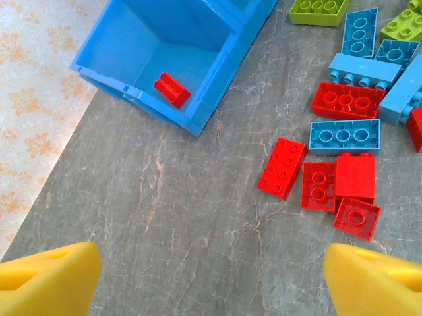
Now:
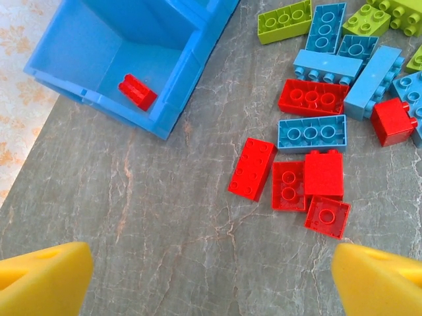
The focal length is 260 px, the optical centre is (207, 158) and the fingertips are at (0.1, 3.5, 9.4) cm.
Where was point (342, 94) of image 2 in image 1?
[378, 98]
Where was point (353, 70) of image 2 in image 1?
[390, 74]
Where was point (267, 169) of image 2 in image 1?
[297, 169]
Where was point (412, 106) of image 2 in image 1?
out of view
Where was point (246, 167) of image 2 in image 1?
[276, 166]
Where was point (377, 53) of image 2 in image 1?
[417, 59]
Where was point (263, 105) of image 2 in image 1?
[295, 107]
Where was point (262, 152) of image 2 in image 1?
[292, 152]
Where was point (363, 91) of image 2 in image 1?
[400, 96]
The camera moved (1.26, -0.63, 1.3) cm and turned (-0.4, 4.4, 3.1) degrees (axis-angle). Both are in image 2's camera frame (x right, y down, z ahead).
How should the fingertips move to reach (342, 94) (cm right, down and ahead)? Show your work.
In image 1: (378, 98)
Lens distortion: small
Without the rotation = (378, 98) rotated by (0.4, -4.4, -3.1) degrees = (348, 91)
Disparity in x = 348 - 342 = 6 px, too small to triangulate
Depth by eye ≈ 25.8 cm
Right of the camera = (x - centre x) * depth / focal length = (342 - 207) * 25.8 / 260 = 13.4 cm
Down from the camera = (y - centre y) * depth / focal length = (94 - 158) * 25.8 / 260 = -6.4 cm
Offset = (right, down, depth) - fingertips = (13.4, -6.4, 25.8) - (0.1, 3.5, 9.4) = (13.3, -9.9, 16.4) cm
Would the fingertips close on that exact spot? no
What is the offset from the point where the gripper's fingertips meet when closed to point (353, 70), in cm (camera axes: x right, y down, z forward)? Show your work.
In image 1: (390, 74)
Lens distortion: small
Without the rotation = (390, 74) rotated by (0.4, -4.4, -3.1) degrees = (357, 67)
Disparity in x = 357 - 353 = 4 px, too small to triangulate
Depth by eye ≈ 24.6 cm
Right of the camera ≈ 13.9 cm
Down from the camera ≈ -8.5 cm
Offset = (right, down, depth) - fingertips = (13.9, -8.5, 24.6) - (0.1, 3.5, 9.4) = (13.8, -12.0, 15.2) cm
Would the fingertips close on that exact spot? no
